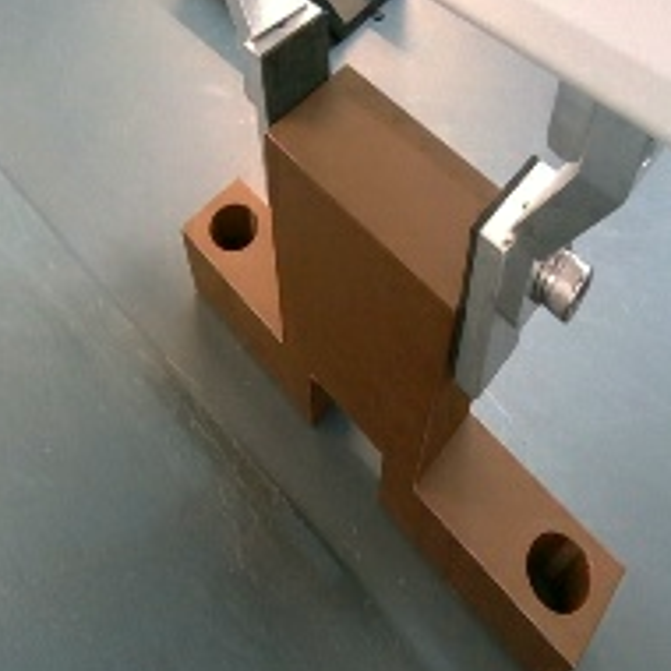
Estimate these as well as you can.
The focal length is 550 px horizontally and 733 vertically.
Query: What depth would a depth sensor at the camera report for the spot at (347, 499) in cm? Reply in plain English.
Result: The distance between the lens and the spot at (347, 499) is 20.6 cm.
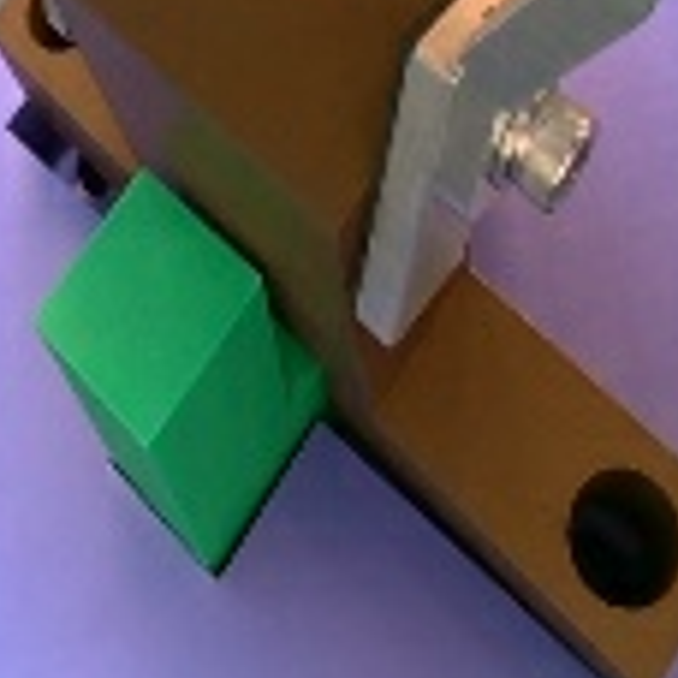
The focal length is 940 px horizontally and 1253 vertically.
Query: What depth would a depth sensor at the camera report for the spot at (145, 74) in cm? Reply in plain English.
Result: The distance between the lens and the spot at (145, 74) is 14.1 cm.
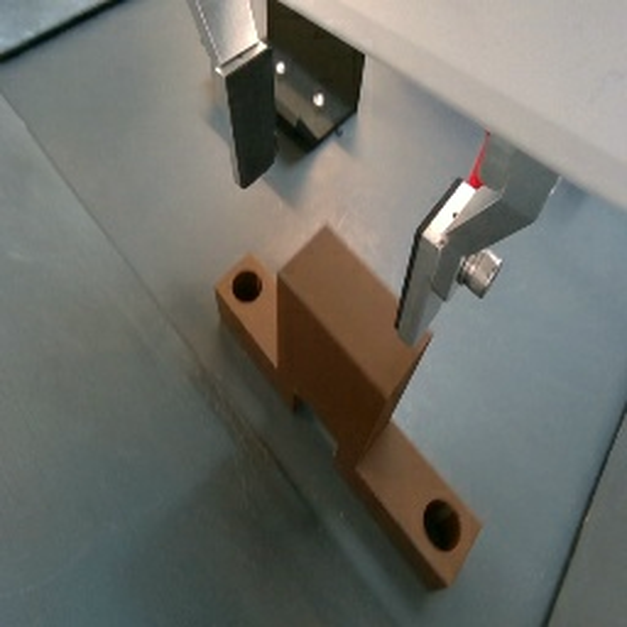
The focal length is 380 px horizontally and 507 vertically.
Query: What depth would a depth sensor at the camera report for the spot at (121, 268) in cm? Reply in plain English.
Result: The distance between the lens and the spot at (121, 268) is 26.6 cm.
